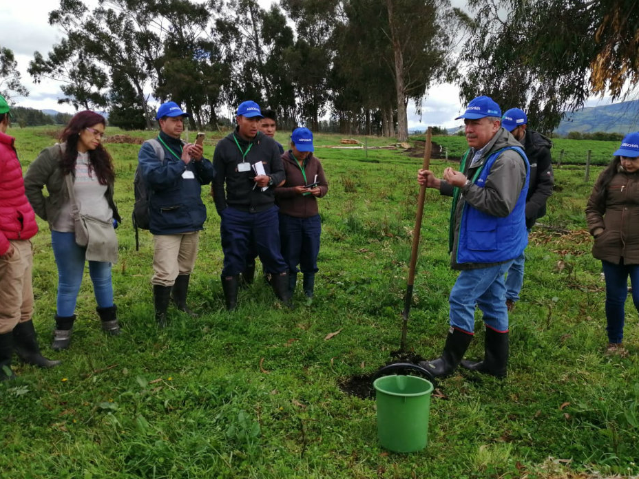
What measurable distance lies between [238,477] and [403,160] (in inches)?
882

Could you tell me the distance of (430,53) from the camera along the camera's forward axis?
38.4 meters

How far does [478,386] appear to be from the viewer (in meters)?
3.82

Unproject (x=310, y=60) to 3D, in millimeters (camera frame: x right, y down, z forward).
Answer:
(-831, -17609, 47218)

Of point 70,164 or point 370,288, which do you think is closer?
point 70,164

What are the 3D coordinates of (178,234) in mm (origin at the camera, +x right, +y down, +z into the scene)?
(-1396, -51, 4781)

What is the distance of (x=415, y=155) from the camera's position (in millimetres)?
27685

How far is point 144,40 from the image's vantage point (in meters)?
49.0

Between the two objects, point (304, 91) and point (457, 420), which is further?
point (304, 91)

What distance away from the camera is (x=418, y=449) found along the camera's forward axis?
3.03 metres

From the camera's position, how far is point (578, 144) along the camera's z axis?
37.3 m

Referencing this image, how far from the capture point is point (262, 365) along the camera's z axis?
4.13m

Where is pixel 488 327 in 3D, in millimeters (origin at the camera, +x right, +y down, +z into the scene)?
(1393, 723, 3930)

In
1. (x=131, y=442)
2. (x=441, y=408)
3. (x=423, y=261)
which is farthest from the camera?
(x=423, y=261)

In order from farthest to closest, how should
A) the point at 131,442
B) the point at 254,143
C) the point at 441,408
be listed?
the point at 254,143, the point at 441,408, the point at 131,442

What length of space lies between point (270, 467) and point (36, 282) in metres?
4.86

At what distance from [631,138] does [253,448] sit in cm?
391

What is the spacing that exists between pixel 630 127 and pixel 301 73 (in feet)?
146

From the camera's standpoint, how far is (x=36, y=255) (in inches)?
296

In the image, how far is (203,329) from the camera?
15.3 feet

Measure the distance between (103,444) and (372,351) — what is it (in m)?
2.36

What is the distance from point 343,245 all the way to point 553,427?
17.5ft

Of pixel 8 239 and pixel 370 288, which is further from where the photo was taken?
pixel 370 288
